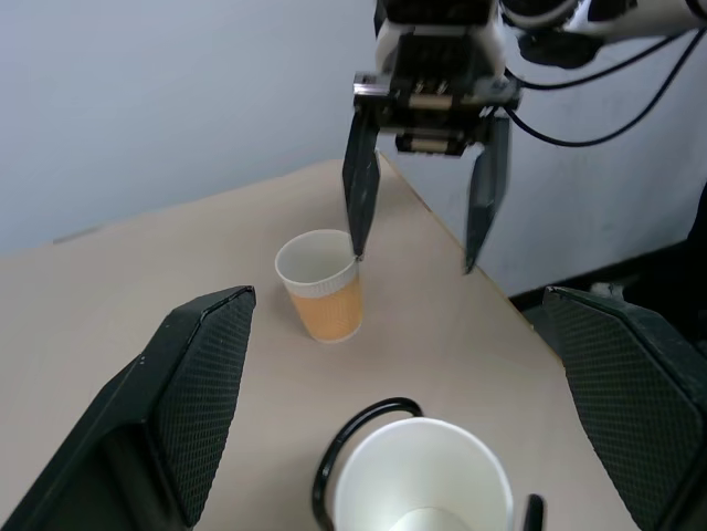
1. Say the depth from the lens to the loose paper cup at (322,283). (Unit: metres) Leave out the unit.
0.337
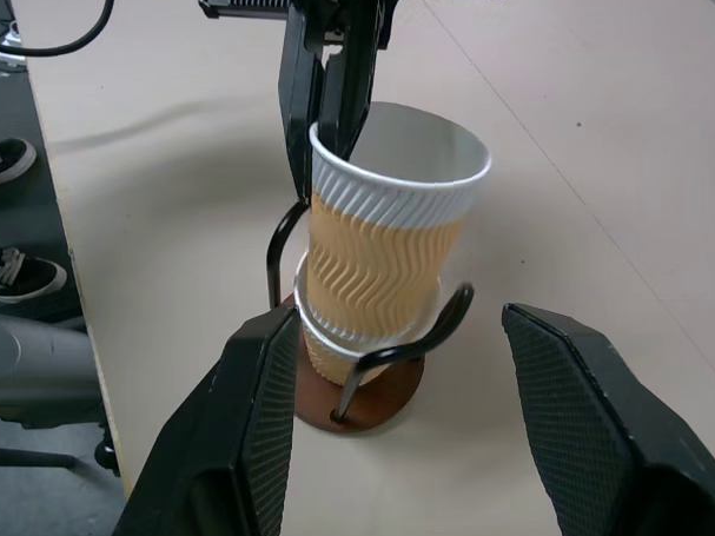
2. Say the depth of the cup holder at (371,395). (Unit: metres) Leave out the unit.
0.289
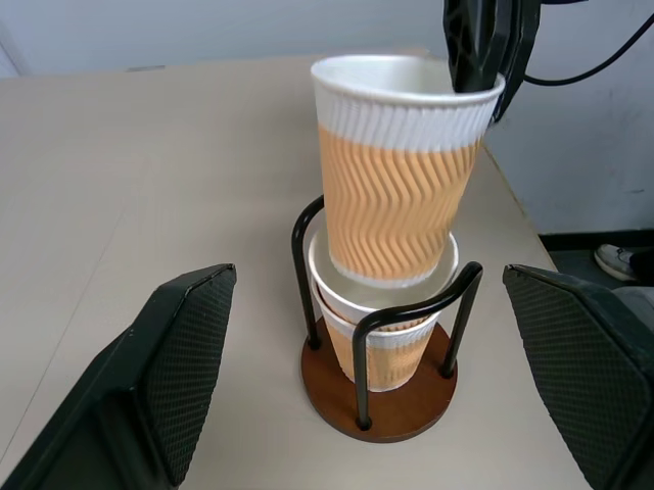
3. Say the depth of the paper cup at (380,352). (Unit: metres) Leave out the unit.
0.207
